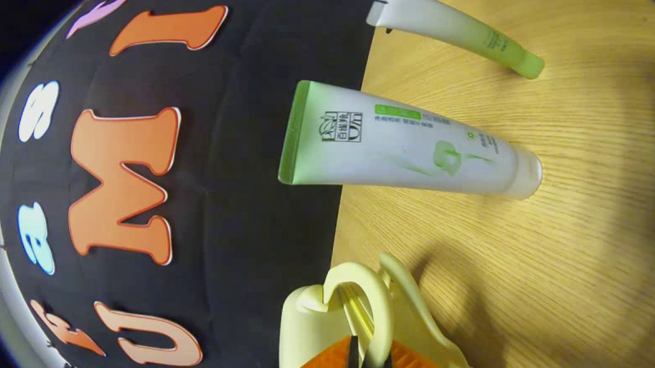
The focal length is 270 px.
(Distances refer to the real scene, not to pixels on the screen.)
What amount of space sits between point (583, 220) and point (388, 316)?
0.483 ft

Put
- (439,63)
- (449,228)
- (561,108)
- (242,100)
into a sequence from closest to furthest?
(561,108), (449,228), (439,63), (242,100)

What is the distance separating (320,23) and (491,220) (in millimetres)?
606

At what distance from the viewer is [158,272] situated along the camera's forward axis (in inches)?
20.51

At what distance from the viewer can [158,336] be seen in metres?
0.526

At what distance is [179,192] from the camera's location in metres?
0.525

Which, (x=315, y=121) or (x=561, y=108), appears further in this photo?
(x=561, y=108)

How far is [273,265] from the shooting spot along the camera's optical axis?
2.022ft

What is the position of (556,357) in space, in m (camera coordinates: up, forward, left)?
(-0.132, 0.093, -0.157)

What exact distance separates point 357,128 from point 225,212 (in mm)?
521

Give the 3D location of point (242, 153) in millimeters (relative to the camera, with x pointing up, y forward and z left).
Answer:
(80, 561, 186)

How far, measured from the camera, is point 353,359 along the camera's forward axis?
0.098 metres

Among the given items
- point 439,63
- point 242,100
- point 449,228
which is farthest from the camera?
point 242,100

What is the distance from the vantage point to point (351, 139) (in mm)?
111

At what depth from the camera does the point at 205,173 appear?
1.772ft

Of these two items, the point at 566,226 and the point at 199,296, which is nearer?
the point at 566,226

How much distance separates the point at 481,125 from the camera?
0.230 metres

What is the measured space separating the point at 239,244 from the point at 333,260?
0.243 metres

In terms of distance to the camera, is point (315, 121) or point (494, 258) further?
point (494, 258)

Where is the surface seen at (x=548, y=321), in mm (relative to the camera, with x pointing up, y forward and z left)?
(-105, 115, -155)

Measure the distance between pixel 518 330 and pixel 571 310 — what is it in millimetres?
54

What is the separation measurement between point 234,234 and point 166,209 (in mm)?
175

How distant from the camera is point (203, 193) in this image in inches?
21.40
